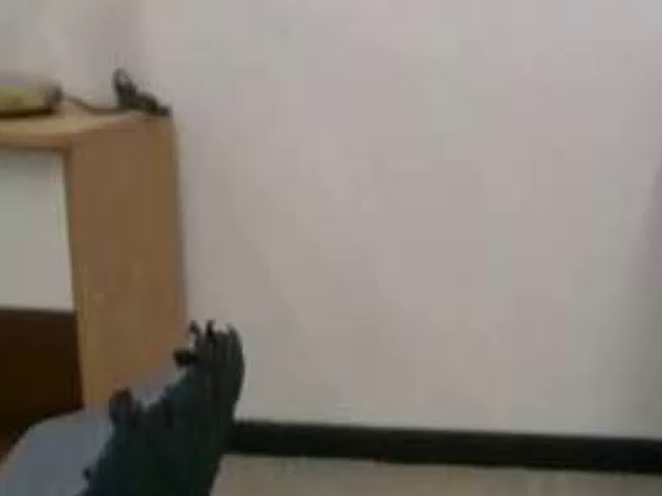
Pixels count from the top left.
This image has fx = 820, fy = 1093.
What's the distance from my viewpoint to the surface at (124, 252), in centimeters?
120.3
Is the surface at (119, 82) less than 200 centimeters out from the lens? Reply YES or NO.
YES
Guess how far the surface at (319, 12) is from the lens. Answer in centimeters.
131.8
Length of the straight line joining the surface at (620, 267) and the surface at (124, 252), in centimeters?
74.0
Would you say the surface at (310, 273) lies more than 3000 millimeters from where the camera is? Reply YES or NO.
NO
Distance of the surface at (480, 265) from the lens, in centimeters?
131.2
